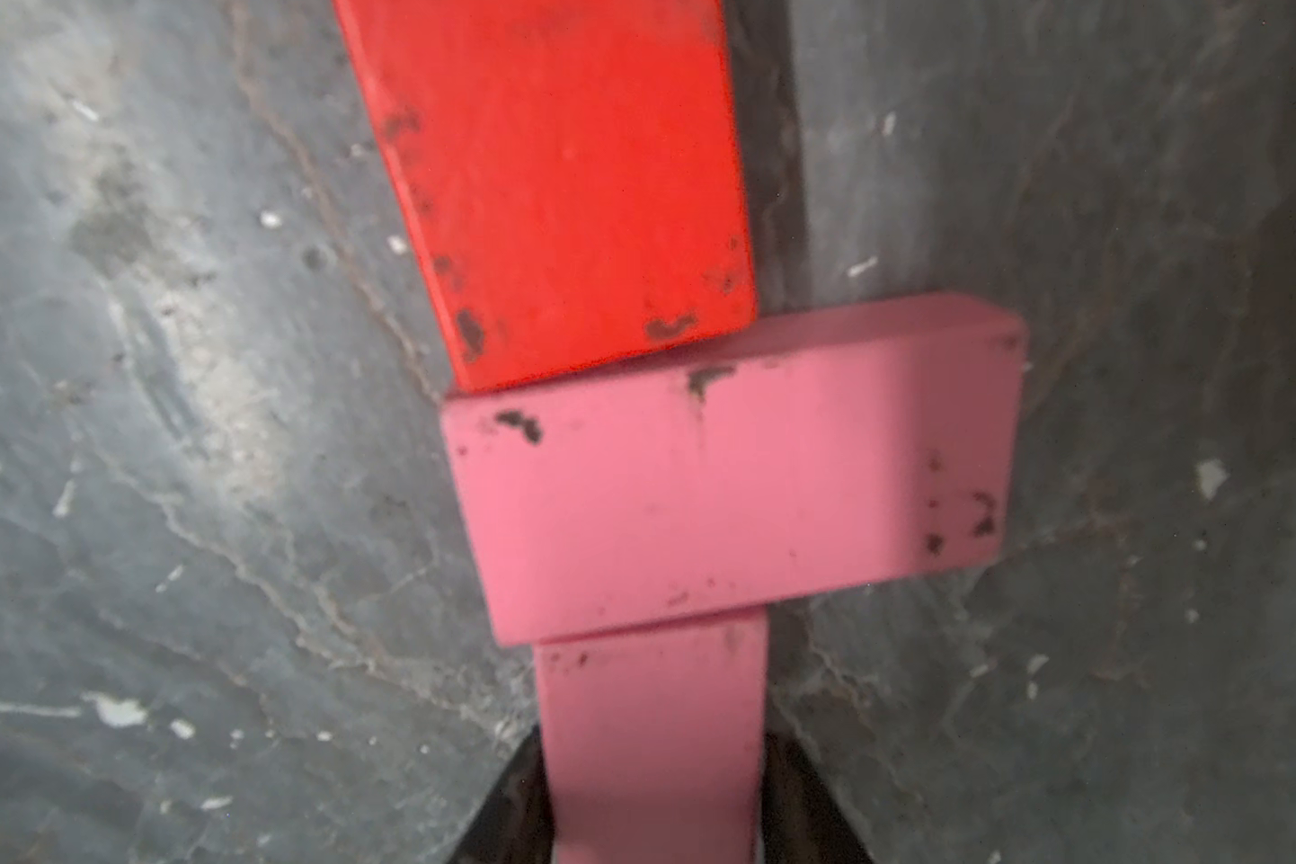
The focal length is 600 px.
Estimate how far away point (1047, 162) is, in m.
0.073
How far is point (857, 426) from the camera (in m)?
0.062
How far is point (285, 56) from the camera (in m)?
0.061
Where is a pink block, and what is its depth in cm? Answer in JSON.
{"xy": [654, 807], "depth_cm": 7.9}
